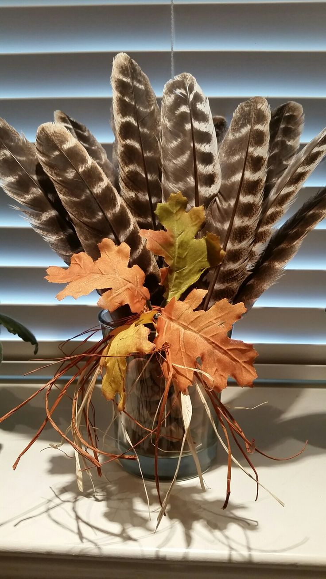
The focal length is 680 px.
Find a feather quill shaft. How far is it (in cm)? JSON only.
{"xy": [238, 195], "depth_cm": 64.9}
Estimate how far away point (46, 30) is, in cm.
85.4
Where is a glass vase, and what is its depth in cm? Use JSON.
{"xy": [148, 417], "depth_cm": 67.3}
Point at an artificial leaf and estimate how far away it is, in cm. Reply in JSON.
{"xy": [182, 245], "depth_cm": 60.5}
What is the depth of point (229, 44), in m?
0.848
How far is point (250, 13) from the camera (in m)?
0.834
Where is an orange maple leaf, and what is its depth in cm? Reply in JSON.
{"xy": [203, 342], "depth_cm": 57.9}
